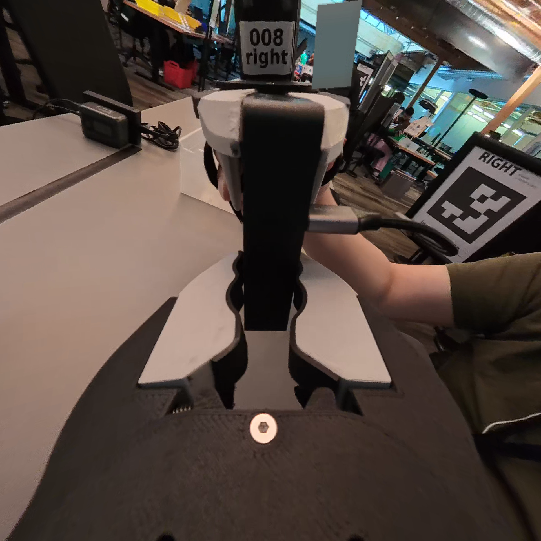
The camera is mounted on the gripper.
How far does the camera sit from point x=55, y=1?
roughly 23.1 in
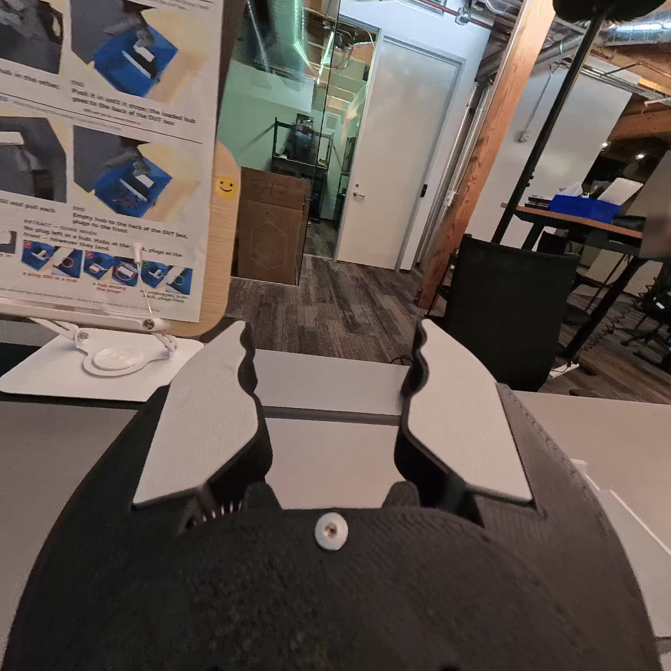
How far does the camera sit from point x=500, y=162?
roughly 163.4 in
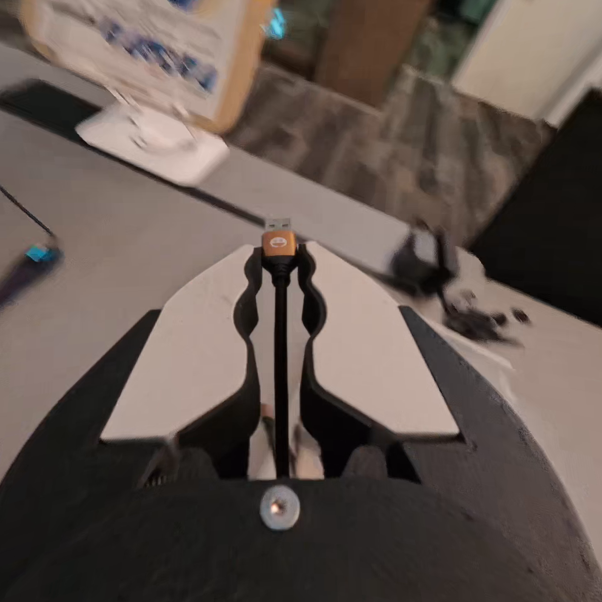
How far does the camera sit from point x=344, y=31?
roughly 87.8 in
